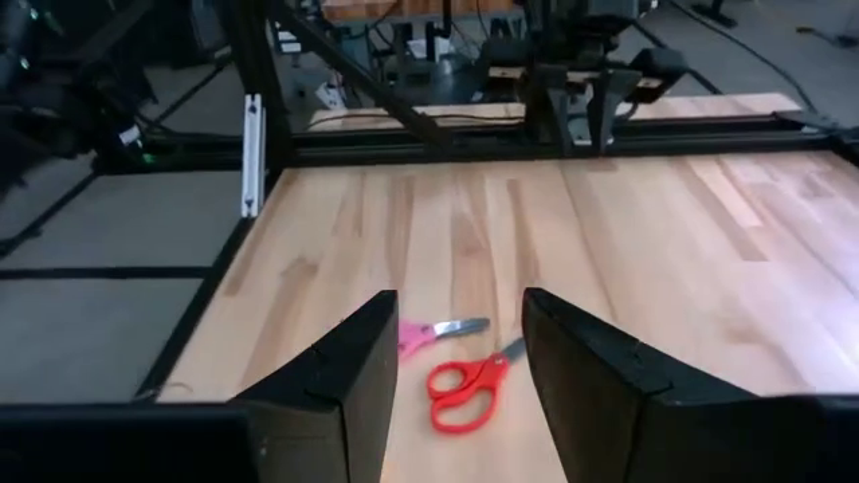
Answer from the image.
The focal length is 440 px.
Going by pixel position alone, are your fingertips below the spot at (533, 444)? No.
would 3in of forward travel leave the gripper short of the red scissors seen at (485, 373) Yes.
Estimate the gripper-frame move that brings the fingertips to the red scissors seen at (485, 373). Right by 33mm, down by 159mm and forward by 182mm.
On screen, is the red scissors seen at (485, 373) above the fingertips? No.
